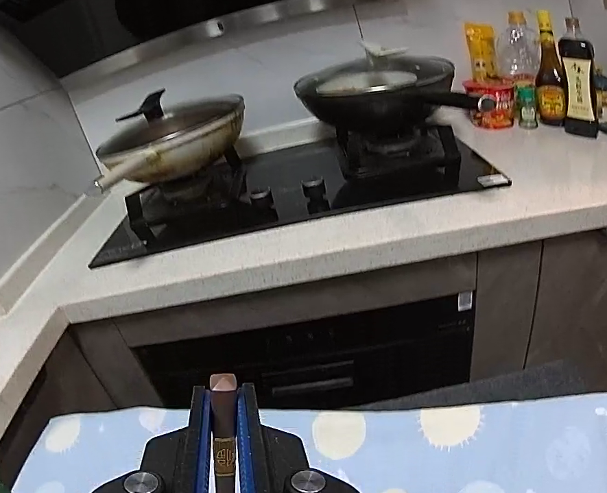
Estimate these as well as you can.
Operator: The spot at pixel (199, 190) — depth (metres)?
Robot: 0.851m.
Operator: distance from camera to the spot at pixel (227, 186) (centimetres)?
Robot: 85.8cm.
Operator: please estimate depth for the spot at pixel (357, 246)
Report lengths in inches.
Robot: 23.0in.
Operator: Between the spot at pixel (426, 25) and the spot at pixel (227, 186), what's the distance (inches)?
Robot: 26.4in.
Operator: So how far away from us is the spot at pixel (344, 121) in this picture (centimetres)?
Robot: 77.1cm.
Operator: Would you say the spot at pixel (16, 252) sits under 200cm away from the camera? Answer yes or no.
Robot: Yes.
